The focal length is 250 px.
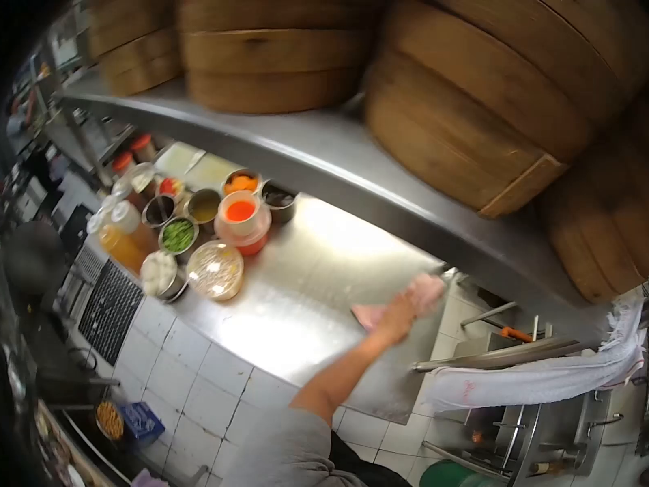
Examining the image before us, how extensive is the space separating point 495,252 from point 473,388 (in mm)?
294

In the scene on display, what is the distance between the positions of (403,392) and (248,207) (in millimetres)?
616

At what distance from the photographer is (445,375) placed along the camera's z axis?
34.6 cm

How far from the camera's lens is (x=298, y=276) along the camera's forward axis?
0.673m

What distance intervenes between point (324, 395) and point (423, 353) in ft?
1.162

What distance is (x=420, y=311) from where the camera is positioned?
65.1 centimetres

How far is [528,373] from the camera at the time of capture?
21.1 cm

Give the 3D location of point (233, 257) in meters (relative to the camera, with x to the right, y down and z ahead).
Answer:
(-0.225, 0.032, 0.584)

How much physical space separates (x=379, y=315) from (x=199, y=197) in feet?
1.960

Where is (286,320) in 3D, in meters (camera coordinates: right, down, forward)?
(-0.100, 0.195, 0.611)

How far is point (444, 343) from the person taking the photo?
4.674 ft

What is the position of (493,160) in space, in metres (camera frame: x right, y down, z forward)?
(0.085, -0.044, 0.101)

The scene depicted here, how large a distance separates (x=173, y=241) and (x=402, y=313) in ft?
2.092

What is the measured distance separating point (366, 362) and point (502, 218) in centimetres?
40.7

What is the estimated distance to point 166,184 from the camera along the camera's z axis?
2.190 feet

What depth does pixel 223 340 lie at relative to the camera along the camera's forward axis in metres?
0.569

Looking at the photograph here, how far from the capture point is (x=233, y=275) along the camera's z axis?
56.3 cm

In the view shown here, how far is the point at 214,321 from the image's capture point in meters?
0.590
